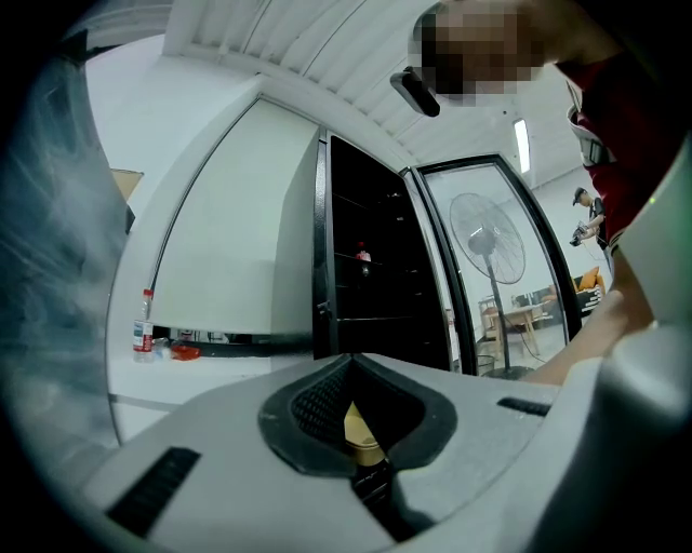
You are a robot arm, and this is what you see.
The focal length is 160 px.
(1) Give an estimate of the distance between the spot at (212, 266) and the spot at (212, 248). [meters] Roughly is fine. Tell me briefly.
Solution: About 0.08 meters.
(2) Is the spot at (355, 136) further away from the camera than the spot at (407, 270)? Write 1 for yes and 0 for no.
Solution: 1
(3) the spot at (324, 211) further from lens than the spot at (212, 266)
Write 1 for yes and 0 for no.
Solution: 0
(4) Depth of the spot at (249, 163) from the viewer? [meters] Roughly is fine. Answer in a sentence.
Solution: Its depth is about 0.81 meters.
